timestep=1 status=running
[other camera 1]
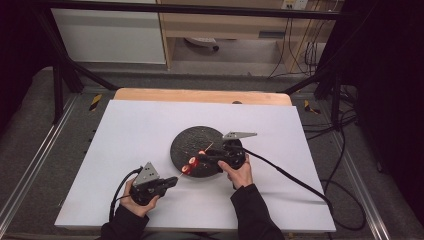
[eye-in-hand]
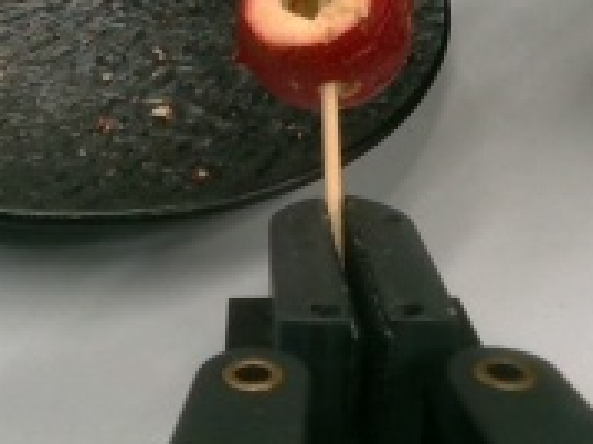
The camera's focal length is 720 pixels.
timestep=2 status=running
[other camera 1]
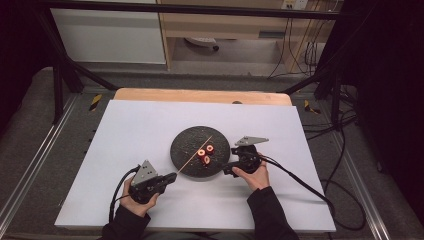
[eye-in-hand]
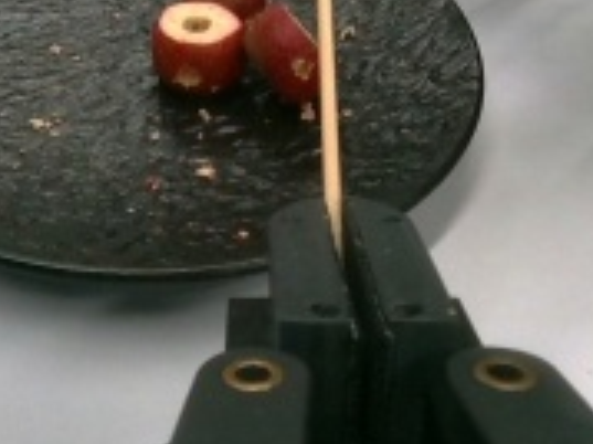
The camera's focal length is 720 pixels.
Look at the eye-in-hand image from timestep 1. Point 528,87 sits 23.6 centimetres from the camera.
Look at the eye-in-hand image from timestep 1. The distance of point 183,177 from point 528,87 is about 12.8 centimetres.
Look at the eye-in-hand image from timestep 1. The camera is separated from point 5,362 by 15.0 centimetres.
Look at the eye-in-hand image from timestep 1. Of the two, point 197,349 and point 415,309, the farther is point 197,349.
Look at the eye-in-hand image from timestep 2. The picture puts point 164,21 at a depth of 21.9 centimetres.
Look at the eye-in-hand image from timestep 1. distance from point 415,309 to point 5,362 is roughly 10.5 centimetres
